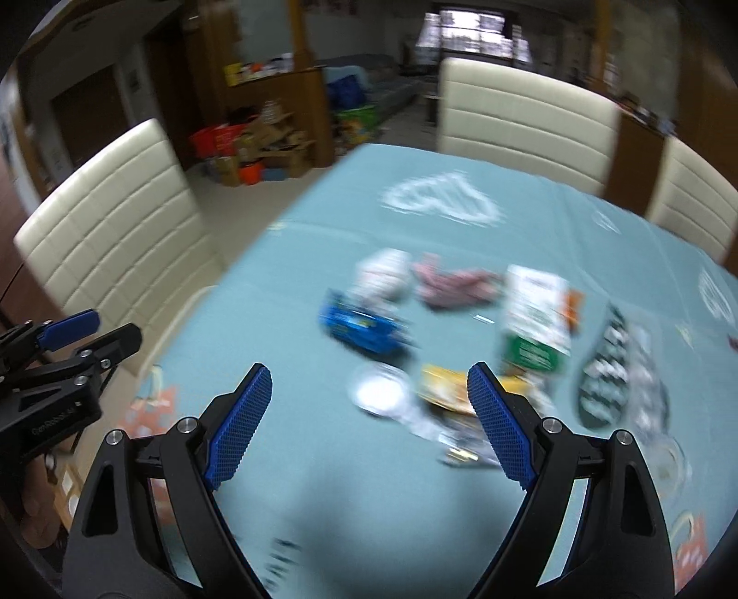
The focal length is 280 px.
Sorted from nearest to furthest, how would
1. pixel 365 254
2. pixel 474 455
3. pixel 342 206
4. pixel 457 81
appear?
pixel 474 455, pixel 365 254, pixel 342 206, pixel 457 81

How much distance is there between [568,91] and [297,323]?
662mm

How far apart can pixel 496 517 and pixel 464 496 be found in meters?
0.03

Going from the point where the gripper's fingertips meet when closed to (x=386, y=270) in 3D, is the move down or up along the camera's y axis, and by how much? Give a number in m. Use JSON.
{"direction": "up", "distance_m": 0.060}

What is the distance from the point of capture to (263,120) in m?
1.76

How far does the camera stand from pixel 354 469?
0.579ft

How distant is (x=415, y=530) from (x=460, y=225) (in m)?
0.33

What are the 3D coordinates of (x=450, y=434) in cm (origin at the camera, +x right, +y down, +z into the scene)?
(6.1, 10.3, 18.7)

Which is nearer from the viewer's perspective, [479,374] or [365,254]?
[479,374]

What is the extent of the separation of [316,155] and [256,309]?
219.6 cm

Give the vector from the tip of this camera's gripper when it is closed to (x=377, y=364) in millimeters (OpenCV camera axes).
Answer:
(6, 20, 102)

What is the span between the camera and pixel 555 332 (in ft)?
0.63

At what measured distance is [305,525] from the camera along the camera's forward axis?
148mm

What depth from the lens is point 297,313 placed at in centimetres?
27.1

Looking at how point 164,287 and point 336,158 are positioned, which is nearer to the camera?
point 164,287

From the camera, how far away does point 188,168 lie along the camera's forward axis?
108.64 inches

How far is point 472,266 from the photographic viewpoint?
0.968ft

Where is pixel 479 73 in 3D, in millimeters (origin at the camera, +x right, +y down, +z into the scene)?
(228, -459, 421)

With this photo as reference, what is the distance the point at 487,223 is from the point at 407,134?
2.79m

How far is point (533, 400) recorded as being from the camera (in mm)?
177

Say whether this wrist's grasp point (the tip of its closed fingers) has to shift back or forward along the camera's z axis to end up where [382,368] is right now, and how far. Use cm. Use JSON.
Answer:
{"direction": "forward", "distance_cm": 9.4}

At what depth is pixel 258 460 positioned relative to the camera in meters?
0.18

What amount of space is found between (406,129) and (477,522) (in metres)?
3.29

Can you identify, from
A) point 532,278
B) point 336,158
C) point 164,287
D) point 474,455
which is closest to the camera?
point 474,455

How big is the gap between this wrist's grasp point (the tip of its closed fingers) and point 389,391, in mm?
93

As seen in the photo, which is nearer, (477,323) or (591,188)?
(477,323)

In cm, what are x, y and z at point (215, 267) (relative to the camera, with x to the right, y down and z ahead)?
(-39.2, -7.3, 65.2)
